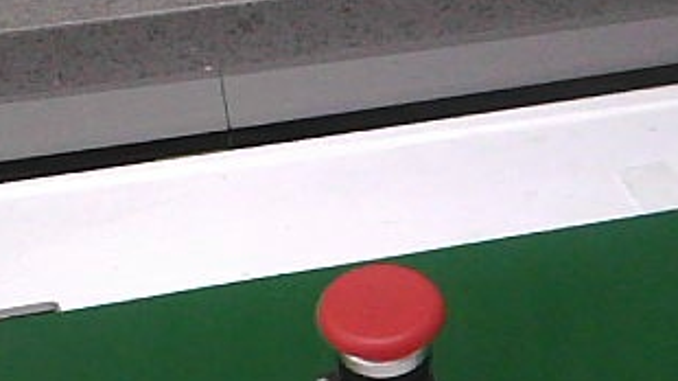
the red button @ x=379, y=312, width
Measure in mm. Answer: 39 millimetres
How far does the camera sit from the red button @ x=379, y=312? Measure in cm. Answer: 32.7 centimetres
